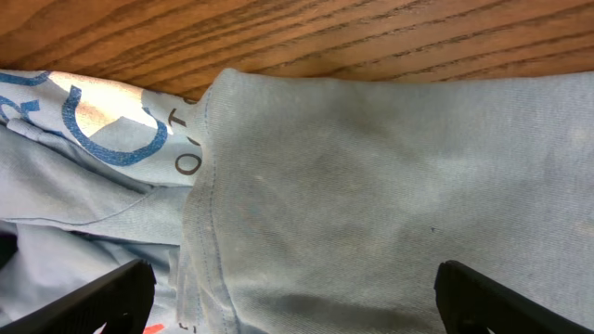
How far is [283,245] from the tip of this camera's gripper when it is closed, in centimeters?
5.5

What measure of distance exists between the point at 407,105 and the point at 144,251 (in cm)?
17.7

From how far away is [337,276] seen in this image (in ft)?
0.49

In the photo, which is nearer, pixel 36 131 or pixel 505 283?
pixel 505 283

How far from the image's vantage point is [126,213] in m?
0.17

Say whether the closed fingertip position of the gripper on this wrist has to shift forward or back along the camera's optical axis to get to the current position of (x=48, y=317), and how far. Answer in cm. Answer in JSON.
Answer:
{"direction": "back", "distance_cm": 3.6}

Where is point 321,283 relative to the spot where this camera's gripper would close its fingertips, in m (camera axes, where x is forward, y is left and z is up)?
(0.055, -0.014, -0.024)

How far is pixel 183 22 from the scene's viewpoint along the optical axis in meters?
0.15

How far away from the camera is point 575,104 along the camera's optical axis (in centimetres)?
13.1

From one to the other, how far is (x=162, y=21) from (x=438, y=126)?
15.0cm

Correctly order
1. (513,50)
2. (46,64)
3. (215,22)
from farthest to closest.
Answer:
(46,64) > (215,22) > (513,50)

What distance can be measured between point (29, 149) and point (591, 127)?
284 mm

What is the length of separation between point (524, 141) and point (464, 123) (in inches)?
1.12

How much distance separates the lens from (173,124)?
0.540 ft

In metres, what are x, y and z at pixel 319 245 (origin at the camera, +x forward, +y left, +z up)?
(0.150, -0.013, -0.040)

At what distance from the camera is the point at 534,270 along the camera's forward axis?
0.15 metres

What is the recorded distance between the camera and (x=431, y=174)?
0.477 ft

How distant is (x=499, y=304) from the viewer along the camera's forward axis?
0.220 ft

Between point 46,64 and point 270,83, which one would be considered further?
point 46,64

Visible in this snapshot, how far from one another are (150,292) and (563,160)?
180 millimetres

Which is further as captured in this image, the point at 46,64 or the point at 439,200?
the point at 46,64

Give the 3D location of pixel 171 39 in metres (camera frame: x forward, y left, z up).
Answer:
(0.159, 0.065, 0.067)

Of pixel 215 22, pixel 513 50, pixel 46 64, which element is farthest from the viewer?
pixel 46 64

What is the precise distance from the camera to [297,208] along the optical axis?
150mm

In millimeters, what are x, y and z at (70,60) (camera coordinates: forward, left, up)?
(173, 130, 61)

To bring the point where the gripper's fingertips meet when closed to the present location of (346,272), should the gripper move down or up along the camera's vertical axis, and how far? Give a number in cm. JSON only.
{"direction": "down", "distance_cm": 1.8}

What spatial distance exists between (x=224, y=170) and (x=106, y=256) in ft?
0.35
